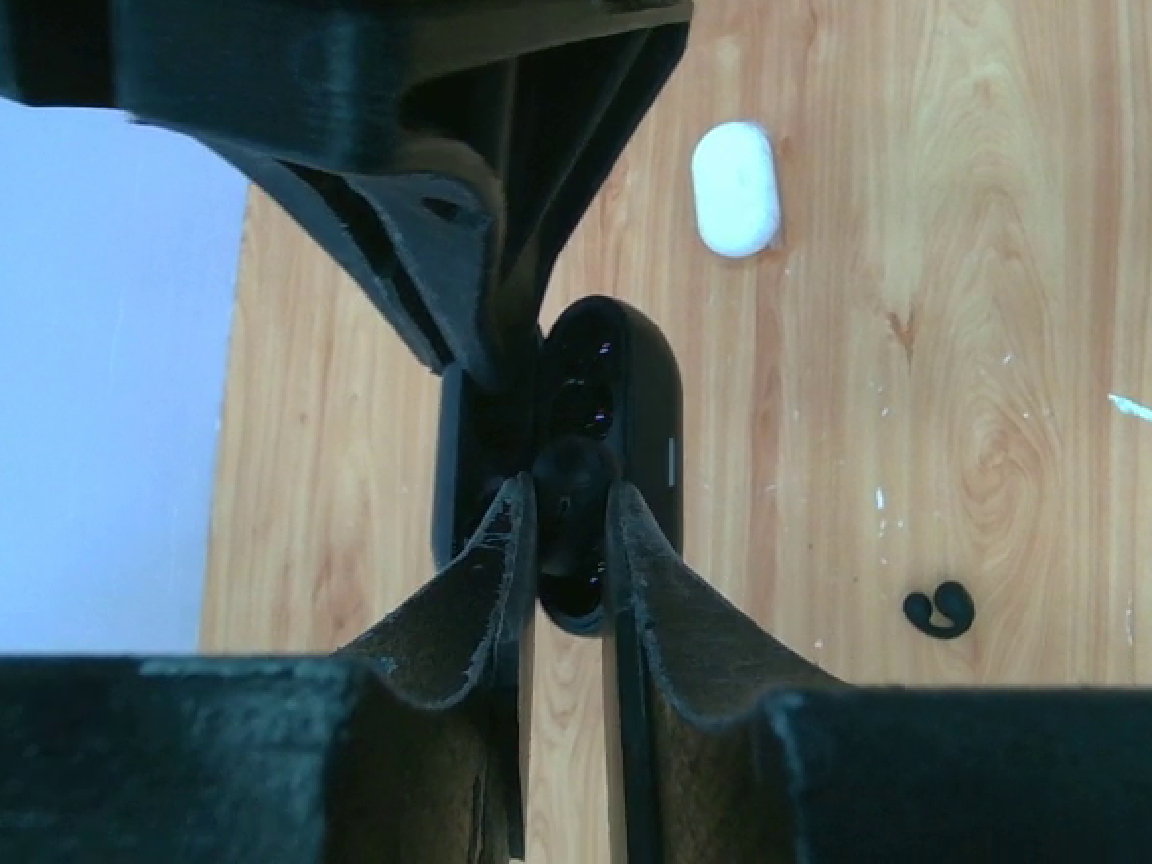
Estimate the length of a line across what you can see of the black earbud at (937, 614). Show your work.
Real span: about 2.6 cm
Opposite edges: (912, 623), (973, 602)
Apparent span = sqrt((973 - 912)^2 + (623 - 602)^2) = 65 px
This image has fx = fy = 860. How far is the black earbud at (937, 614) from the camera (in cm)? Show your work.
Distance from the camera = focal length * real span / apparent span = 860 * 2.6 / 65 = 34.4 cm
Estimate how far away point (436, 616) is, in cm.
8.7
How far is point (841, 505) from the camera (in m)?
0.38
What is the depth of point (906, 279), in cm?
38.0
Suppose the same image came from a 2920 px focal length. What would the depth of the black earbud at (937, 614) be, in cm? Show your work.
Distance from the camera = focal length * real span / apparent span = 2920 * 2.6 / 65 = 116.8 cm
